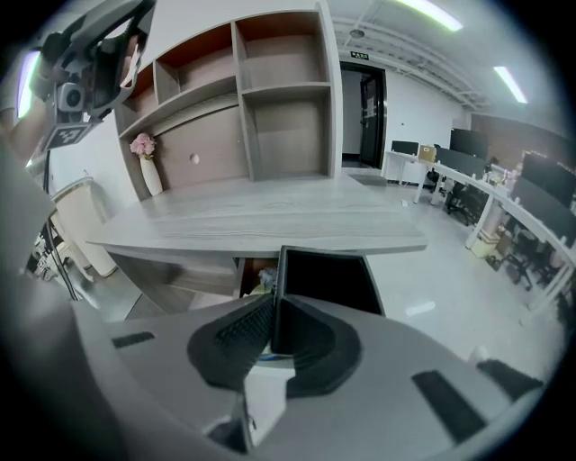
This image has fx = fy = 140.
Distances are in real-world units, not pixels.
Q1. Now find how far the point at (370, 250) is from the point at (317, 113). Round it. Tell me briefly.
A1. ~48cm

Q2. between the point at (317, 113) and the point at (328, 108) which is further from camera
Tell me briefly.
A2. Farther: the point at (317, 113)

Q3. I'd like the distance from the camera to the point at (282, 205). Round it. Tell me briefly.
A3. 24cm.

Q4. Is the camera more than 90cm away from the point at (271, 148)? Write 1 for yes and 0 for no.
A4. 0

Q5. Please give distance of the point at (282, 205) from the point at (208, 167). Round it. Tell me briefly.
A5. Roughly 47cm.

